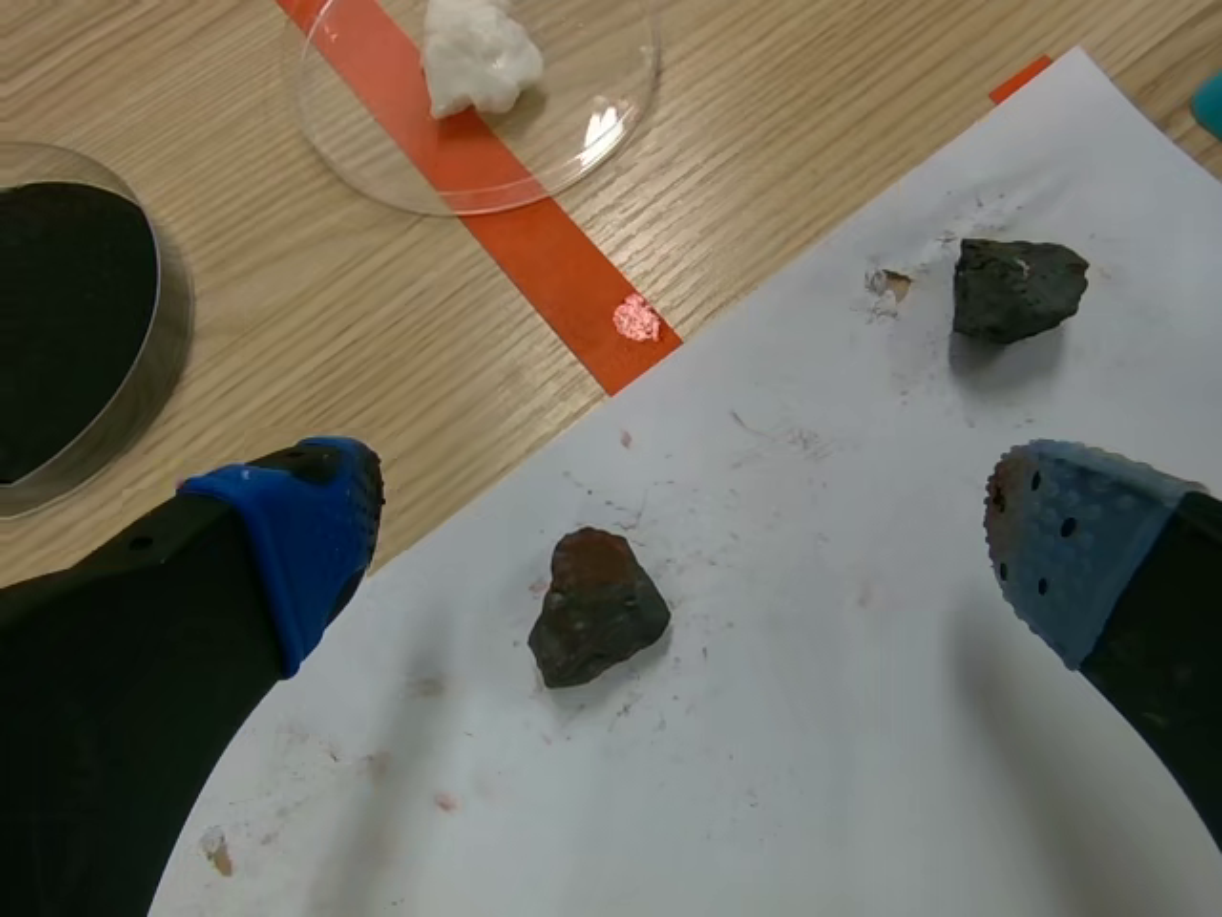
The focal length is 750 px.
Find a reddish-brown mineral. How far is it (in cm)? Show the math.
Position in the image: (596, 608)
Endpoints: (530, 635), (644, 569)
Size in the image = √((644 - 530)² + (635 - 569)²) = 132 px
Actual size ≈ 2.3 cm
Distance = focal length · actual size / size in the image = 750 · 2.3 / 132 = 13.1 cm
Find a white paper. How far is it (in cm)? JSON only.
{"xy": [860, 747], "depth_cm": 13.5}
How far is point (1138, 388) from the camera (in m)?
0.15
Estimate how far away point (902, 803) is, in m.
0.13
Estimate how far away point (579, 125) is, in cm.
17.9
